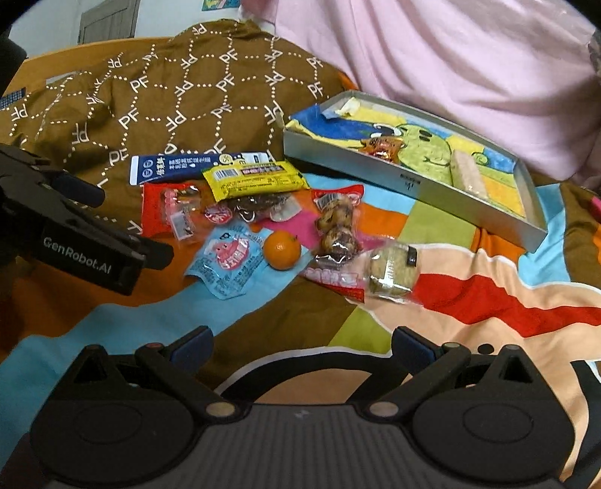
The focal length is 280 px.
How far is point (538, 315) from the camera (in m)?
0.204
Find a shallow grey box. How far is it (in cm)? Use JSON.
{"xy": [413, 184], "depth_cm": 28.5}
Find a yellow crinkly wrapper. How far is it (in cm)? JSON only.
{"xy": [255, 181], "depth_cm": 28.1}
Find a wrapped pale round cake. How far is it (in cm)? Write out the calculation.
Position in the image: (391, 273)
Edges: (368, 263), (417, 280)
Size in the image = √((417 - 368)² + (280 - 263)²) = 52 px
True size ≈ 4.8 cm
Depth = focal length × true size / size in the image = 280 × 4.8 / 52 = 25.8 cm
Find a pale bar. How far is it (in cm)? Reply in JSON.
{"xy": [465, 173], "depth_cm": 29.2}
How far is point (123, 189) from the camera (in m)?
0.254
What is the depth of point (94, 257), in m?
0.092
